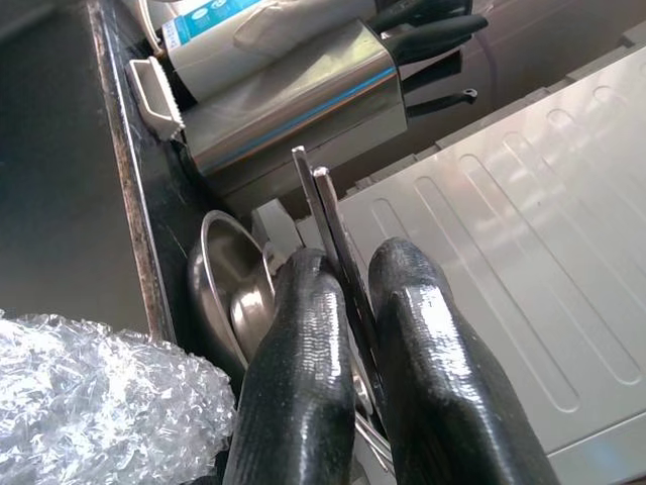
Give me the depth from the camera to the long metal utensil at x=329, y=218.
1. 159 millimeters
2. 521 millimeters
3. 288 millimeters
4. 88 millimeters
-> 4.
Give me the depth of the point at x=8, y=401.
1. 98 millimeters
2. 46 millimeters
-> 1.
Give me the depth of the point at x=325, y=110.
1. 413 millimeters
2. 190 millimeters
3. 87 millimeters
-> 1.
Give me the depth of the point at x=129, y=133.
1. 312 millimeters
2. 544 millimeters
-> 1.
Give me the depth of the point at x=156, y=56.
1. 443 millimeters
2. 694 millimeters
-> 1.
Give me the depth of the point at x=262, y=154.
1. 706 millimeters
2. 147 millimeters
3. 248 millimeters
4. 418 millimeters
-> 4.
